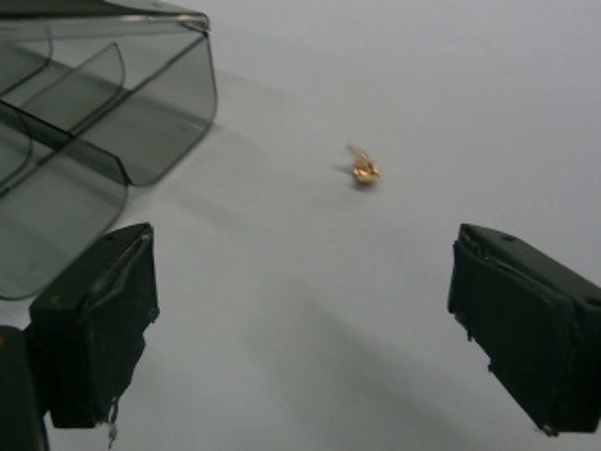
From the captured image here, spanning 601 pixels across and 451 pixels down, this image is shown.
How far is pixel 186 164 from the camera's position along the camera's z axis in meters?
0.180

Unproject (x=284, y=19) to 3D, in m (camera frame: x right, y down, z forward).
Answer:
(-0.010, -0.131, 0.259)

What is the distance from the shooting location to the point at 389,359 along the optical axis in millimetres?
132

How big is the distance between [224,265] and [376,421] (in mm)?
72

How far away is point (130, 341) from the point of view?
0.247ft

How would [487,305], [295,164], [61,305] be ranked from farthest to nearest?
1. [295,164]
2. [487,305]
3. [61,305]

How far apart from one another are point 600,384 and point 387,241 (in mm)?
93

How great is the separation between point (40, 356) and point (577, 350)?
0.084m

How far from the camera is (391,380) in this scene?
12.8cm

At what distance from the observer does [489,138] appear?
193 millimetres

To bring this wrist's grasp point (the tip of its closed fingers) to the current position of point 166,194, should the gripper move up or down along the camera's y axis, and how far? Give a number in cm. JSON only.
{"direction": "up", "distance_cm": 2.0}

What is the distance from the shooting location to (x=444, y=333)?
13.8 cm

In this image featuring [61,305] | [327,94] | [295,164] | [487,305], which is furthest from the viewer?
[327,94]

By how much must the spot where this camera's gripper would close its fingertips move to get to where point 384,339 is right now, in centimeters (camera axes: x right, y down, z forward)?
(2.7, 3.1, 2.3)

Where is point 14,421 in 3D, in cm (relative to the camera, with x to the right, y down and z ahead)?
(-3.4, 2.3, 4.6)

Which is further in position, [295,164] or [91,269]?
[295,164]

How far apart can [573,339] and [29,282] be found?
6.27 inches

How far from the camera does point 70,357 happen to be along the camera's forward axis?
0.060m

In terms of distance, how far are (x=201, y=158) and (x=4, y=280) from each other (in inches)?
3.58

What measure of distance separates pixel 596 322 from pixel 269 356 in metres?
0.090

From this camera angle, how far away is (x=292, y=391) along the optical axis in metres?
0.125

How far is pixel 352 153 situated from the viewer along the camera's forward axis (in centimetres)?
18.5

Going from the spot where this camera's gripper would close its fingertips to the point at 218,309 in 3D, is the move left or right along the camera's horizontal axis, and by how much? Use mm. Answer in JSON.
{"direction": "left", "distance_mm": 28}

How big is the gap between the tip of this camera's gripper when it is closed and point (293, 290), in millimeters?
36

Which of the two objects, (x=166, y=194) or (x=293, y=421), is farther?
(x=166, y=194)

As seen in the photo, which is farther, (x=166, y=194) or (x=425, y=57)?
(x=425, y=57)

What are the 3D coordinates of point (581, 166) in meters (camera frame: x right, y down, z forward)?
(0.120, -0.025, 0.184)
